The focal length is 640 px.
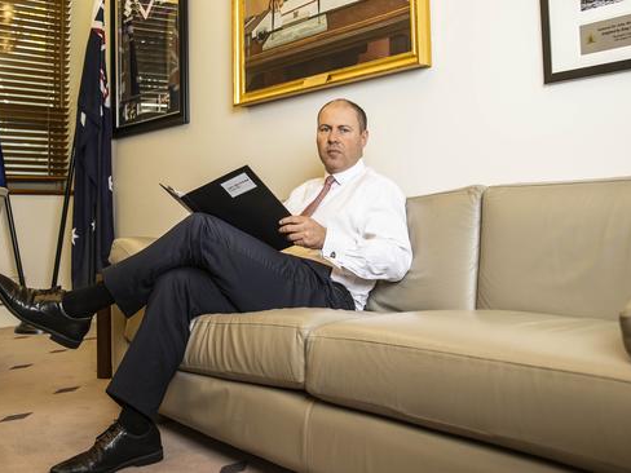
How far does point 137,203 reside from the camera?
3.86m

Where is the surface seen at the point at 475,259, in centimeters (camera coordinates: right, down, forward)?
(47, 7, 192)

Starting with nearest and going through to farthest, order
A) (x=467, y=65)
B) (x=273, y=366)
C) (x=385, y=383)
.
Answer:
(x=385, y=383), (x=273, y=366), (x=467, y=65)

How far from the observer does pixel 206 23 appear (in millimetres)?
3335

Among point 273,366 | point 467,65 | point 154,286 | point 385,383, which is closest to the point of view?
point 385,383

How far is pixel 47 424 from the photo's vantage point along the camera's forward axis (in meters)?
2.07

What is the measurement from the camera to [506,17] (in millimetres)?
2134

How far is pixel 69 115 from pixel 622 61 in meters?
3.71

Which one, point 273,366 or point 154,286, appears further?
point 154,286

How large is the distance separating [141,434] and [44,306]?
546 millimetres

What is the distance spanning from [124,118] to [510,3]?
2.51 meters

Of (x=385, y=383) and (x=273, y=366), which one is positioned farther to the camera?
(x=273, y=366)

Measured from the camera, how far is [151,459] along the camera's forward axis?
1.71m

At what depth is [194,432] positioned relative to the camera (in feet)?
6.64

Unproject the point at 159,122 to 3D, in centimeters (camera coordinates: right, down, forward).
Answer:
(-88, -64, 362)

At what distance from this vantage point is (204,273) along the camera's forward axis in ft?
6.08

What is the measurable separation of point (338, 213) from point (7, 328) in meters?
2.95

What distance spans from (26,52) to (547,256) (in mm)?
3894

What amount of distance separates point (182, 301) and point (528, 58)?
4.38ft

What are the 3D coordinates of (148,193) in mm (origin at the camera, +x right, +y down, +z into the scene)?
(-986, -255, 3785)

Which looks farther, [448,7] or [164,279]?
[448,7]

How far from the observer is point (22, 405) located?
2310 mm

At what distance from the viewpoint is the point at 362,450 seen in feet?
4.53
